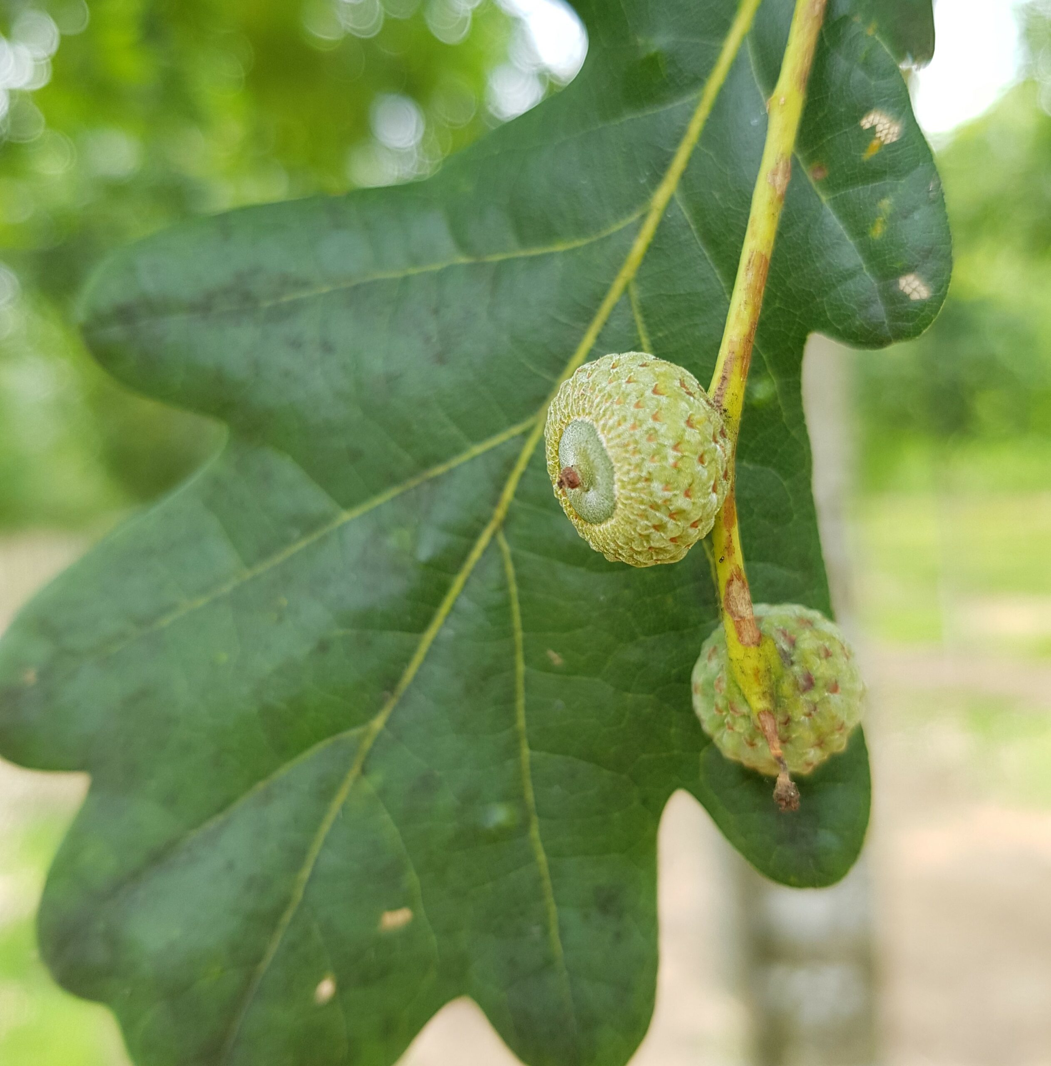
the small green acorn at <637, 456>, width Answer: 14 mm
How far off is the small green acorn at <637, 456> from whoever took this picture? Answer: 98 mm
